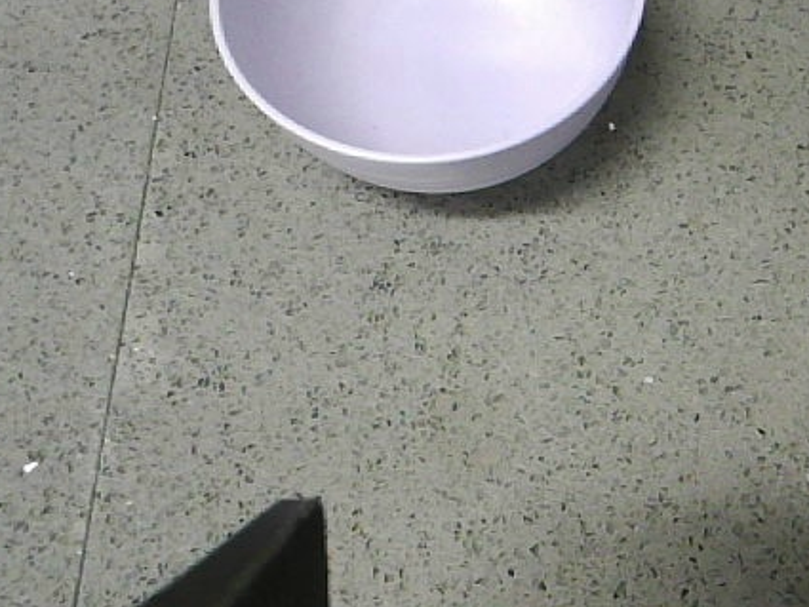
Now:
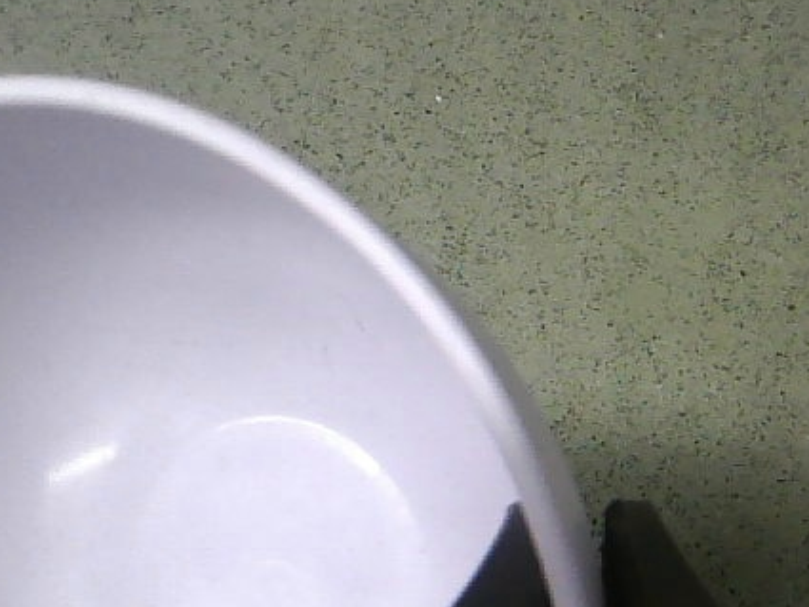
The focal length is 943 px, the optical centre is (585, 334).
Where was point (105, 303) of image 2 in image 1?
out of view
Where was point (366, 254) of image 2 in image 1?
moved
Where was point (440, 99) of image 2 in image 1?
out of view
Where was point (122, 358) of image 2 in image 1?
out of view
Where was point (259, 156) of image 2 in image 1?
moved
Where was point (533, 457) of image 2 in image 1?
moved
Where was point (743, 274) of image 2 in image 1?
[748, 57]
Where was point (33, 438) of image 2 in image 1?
out of view
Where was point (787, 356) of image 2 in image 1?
out of view
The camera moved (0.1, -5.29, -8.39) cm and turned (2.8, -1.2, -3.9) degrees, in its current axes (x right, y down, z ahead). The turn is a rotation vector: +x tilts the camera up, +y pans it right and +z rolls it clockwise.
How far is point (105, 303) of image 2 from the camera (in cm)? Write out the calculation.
Match in image 1: out of view, so can't triangulate
Depth ≈ 13.7 cm
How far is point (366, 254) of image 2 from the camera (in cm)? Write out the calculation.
Match in image 1: it moved, so can't triangulate
Depth ≈ 9.4 cm
